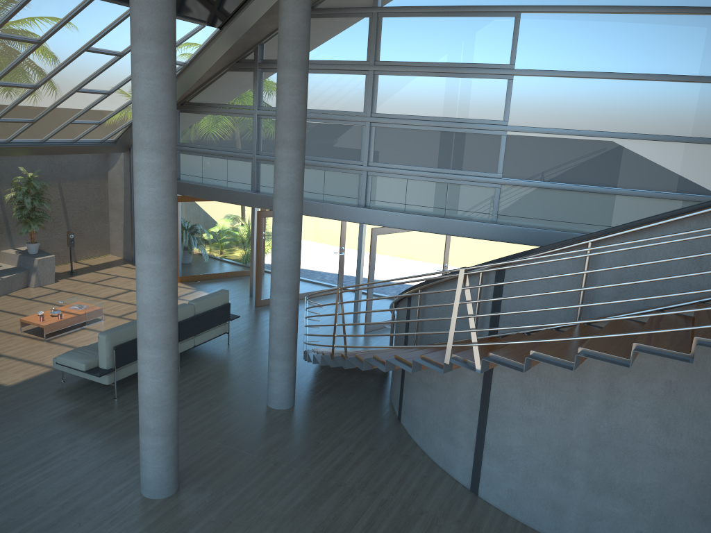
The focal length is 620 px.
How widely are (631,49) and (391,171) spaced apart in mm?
4289

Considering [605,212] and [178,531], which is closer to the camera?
[178,531]

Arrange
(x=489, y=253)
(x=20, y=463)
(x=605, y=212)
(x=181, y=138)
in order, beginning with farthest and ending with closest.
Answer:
(x=489, y=253) → (x=181, y=138) → (x=605, y=212) → (x=20, y=463)

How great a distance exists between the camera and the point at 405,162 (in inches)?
436

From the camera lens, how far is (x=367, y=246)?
19.3m

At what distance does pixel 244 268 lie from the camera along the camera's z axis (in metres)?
14.8

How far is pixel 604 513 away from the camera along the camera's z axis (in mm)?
5635

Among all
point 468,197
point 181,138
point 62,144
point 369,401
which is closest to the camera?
point 369,401

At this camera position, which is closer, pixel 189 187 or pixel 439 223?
pixel 439 223

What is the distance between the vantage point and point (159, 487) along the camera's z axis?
6.20 metres

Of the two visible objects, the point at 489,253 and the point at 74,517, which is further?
the point at 489,253

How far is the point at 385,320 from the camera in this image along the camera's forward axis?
38.7 feet

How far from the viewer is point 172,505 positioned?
6141mm

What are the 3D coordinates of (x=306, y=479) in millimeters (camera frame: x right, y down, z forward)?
(-534, 2328, 6713)

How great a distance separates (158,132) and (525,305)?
3.73 meters

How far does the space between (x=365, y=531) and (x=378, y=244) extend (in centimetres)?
603

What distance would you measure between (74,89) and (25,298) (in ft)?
14.2

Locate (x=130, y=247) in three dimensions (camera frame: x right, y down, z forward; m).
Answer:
(-5.68, -0.48, 15.53)

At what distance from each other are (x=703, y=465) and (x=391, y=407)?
418 centimetres

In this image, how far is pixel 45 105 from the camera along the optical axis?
430 inches

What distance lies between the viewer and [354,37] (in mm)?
11043

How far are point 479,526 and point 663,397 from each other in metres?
2.21

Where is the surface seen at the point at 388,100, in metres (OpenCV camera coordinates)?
(0.59, -2.96, 10.99)
